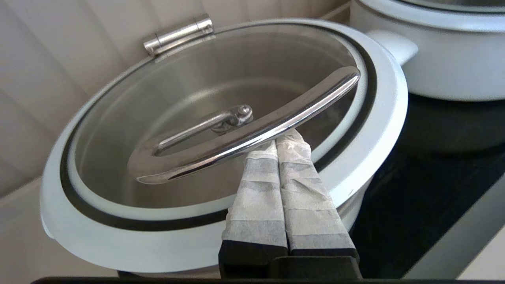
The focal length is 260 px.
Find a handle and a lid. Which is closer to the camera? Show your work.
Handle: at (402, 47), depth ≈ 32.1 cm
Lid: at (255, 68), depth ≈ 37.4 cm
Depths: 32.1 < 37.4
Closer: handle
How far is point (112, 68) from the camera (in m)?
0.401
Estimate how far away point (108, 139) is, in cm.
30.0
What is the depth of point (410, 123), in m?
0.361
